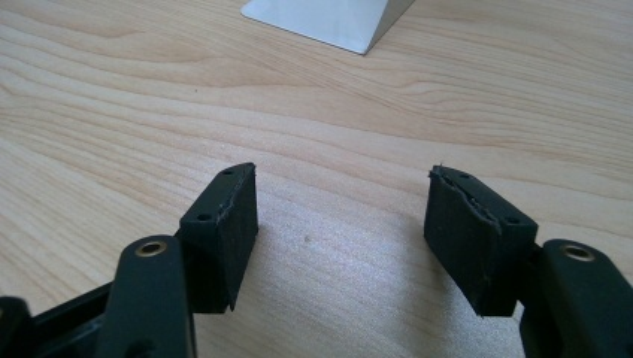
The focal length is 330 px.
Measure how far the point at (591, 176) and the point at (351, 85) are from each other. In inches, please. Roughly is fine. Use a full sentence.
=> A string stretched from the point at (591, 176) to the point at (351, 85) would measure 4 inches.
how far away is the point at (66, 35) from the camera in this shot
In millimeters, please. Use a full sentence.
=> The depth of the point at (66, 35) is 173 millimeters.
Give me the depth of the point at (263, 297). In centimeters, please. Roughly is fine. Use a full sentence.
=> Looking through the camera, the point at (263, 297) is about 9 centimeters away.
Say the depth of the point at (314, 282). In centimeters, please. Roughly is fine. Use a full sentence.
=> The camera is separated from the point at (314, 282) by 10 centimeters.
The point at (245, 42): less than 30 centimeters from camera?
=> Yes
